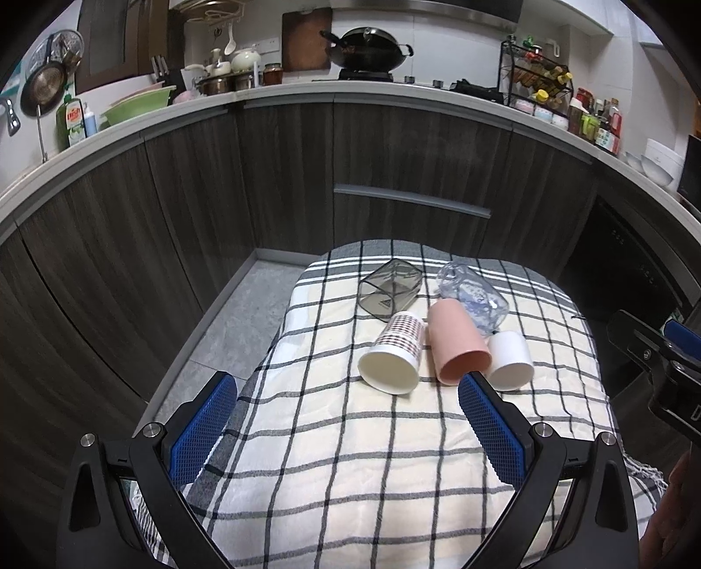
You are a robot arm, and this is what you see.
How far does point (447, 323) lie from the point of view of this shot? Reply in plain English.
Answer: Looks like 33.3 cm.
Estimate the camera's range to point (231, 392). Reply in plain English.
Answer: Somewhere near 10.1 cm.
the depth at point (367, 179)? Reply in plain English.
Answer: I'd say 89.6 cm.
ok so point (359, 137) and point (447, 402), which one is further away from the camera in this shot
Reply in plain English.
Answer: That's point (359, 137).
